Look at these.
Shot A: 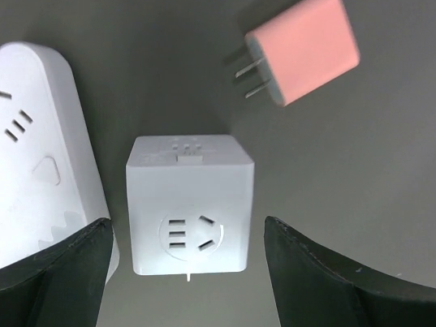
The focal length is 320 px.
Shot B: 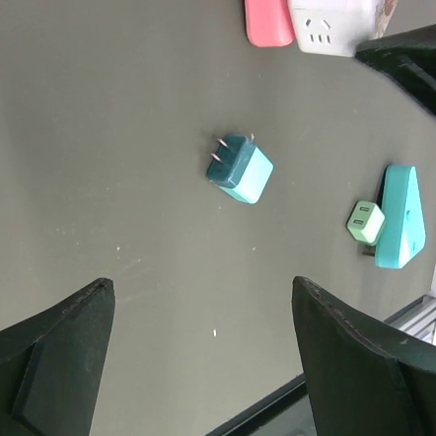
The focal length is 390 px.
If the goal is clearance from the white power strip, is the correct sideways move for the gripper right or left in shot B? left
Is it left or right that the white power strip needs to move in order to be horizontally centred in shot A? right
